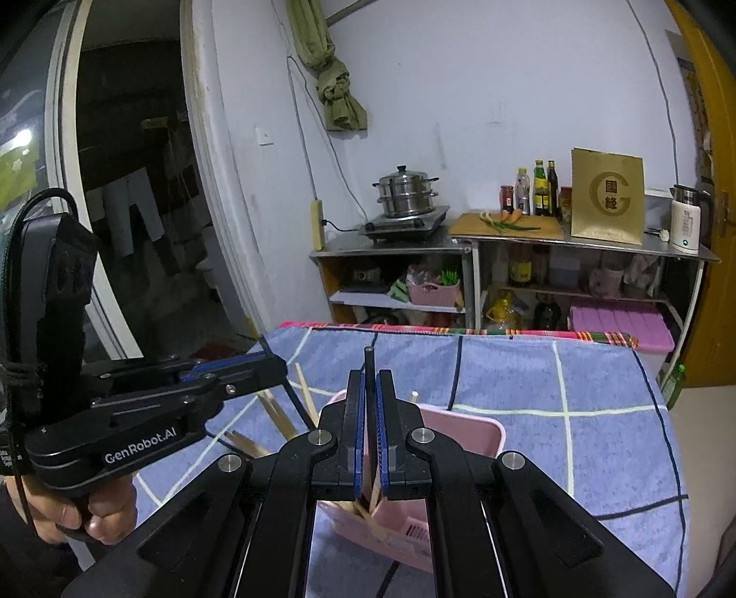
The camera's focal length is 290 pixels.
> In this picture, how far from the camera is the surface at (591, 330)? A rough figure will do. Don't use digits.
nine hundred thirty-seven millimetres
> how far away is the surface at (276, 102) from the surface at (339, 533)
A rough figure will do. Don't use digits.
one thousand four hundred sixty millimetres
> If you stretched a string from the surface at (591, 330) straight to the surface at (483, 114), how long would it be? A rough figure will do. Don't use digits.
one thousand ninety-six millimetres
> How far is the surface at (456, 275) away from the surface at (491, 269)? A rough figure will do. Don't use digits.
two hundred ninety-four millimetres
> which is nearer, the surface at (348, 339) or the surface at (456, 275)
the surface at (348, 339)
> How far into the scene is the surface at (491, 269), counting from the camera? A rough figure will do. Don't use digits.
one thousand two hundred ninety-four millimetres
